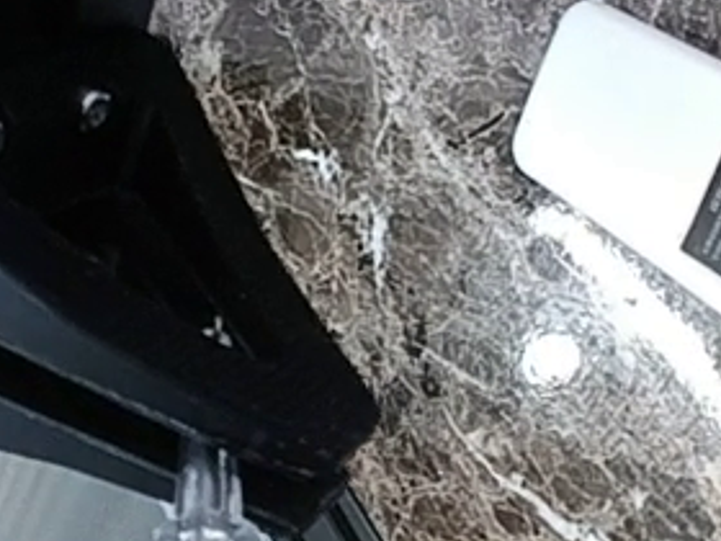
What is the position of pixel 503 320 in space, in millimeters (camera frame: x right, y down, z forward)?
(46, 16, 280)

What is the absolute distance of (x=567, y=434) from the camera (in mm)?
261

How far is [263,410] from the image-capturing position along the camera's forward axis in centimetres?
10.5

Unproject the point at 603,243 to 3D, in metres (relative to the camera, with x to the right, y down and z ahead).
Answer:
(0.071, -0.007, 0.251)

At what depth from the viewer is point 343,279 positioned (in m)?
0.340

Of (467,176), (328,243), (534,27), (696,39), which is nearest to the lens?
(696,39)

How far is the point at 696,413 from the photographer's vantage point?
0.228 m

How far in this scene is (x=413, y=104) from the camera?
1.014ft

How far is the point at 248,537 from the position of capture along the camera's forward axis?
3.84 inches

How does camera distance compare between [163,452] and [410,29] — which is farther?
[410,29]

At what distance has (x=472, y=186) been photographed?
290mm

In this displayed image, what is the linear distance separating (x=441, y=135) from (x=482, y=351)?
0.244 ft

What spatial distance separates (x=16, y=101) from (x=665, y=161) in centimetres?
16.0

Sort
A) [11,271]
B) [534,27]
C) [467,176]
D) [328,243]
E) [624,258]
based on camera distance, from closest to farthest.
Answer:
[11,271], [624,258], [534,27], [467,176], [328,243]

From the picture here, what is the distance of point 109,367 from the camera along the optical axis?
0.101 meters

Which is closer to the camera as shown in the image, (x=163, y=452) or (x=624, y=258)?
(x=163, y=452)

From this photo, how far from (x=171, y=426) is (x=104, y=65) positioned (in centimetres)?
5.9

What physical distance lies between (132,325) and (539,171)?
0.169m

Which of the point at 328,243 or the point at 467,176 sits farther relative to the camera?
the point at 328,243

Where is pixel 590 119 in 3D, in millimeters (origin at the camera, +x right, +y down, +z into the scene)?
(63, -39, 232)

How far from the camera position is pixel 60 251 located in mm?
103
